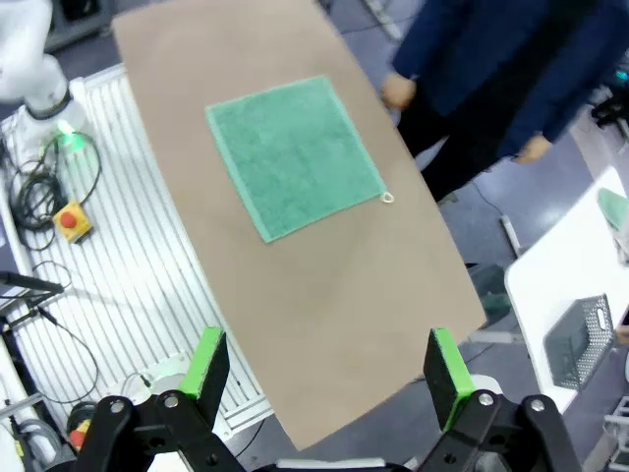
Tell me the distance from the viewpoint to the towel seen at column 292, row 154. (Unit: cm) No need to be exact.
80

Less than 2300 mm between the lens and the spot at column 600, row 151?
no

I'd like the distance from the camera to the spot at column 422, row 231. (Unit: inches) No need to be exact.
34

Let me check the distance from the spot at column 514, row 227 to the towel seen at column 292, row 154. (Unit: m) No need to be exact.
1.97

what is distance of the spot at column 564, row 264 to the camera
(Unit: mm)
1048

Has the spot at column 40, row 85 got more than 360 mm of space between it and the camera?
yes

